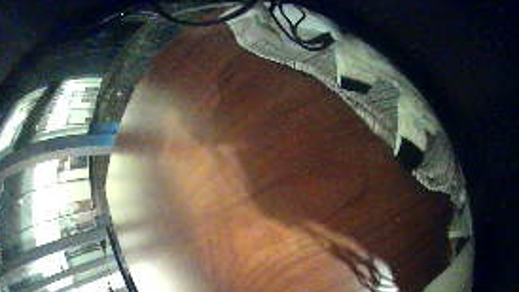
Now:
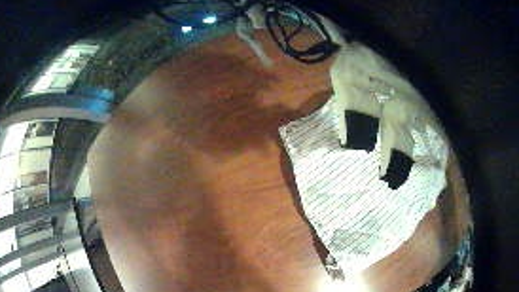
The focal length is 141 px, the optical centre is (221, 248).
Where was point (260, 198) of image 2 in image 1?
[237, 216]
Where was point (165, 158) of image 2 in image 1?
[147, 187]
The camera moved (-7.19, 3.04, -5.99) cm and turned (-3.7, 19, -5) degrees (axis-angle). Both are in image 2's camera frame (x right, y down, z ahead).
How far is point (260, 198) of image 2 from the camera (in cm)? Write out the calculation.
Match in image 1: (237, 216)
Lens distortion: small
Corrected for the turn = (237, 216) rotated by (3.7, -19, 5) degrees = (193, 205)
Parallax in x = 193 - 260 = -67 px
Pixels from centre = 193 - 221 = -28 px
Depth = (focal length · move right - pixels from centre · move ahead) / parallax = (141 · (-7.19) - (-28) · (-5.99)) / (-67) = (-1013.79 - 167.72) / (-67) = -1181.51 / (-67) = 17.6 cm
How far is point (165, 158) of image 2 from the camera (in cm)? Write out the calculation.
Match in image 1: (147, 187)
Lens distortion: too large to triangulate
Depth ≈ 20.5 cm
